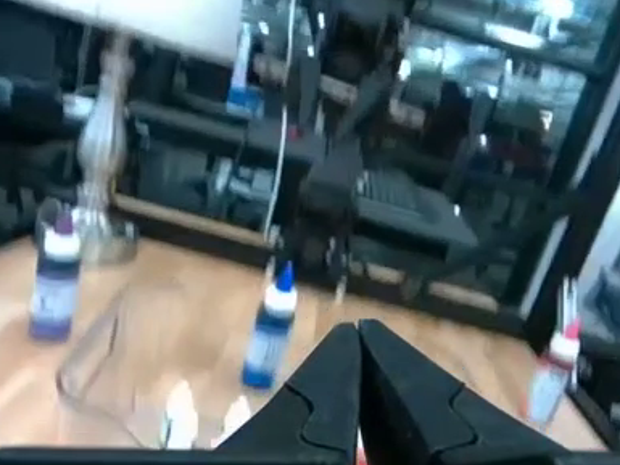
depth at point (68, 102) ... 2150mm
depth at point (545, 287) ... 782mm
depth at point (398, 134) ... 512mm
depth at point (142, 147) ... 1127mm
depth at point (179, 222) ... 826mm
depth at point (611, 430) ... 583mm
